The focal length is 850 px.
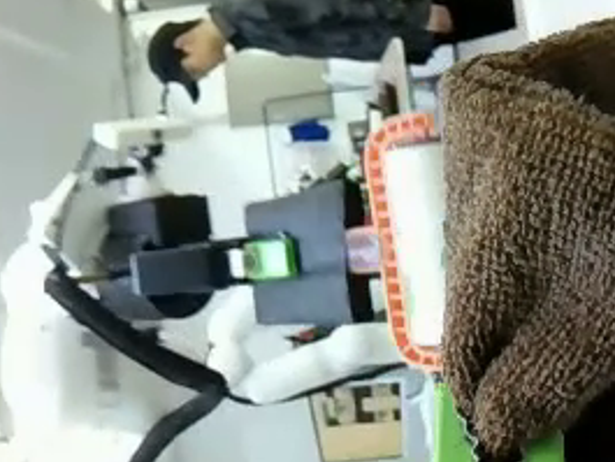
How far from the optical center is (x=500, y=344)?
111 millimetres

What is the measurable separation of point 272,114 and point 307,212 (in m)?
5.732

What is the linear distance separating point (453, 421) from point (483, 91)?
4.7cm

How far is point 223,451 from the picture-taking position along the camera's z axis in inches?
225.41

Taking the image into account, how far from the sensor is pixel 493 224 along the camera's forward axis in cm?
10.7

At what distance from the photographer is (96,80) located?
5600mm

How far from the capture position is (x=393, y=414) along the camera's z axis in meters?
3.118

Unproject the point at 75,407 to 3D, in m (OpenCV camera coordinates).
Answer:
(-0.166, 0.127, 0.584)

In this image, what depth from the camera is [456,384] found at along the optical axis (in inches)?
4.54

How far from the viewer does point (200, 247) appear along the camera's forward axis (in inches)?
19.87

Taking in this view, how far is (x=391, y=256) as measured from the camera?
1.333ft

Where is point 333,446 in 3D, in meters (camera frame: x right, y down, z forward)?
(0.095, 0.826, 3.171)

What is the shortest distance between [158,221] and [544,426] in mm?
467

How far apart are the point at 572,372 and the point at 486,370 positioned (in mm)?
12

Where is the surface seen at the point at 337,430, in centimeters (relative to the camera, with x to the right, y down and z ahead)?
(11.1, 75.5, 314.3)

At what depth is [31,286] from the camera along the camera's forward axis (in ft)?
1.869
